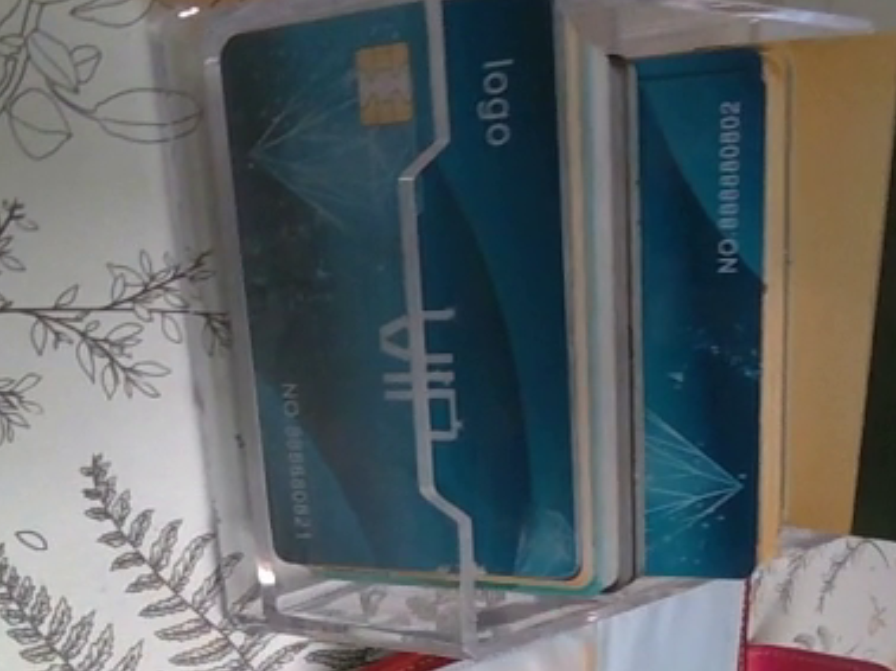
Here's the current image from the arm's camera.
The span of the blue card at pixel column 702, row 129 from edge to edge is 20 mm.
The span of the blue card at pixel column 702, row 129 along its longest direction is 87 mm.
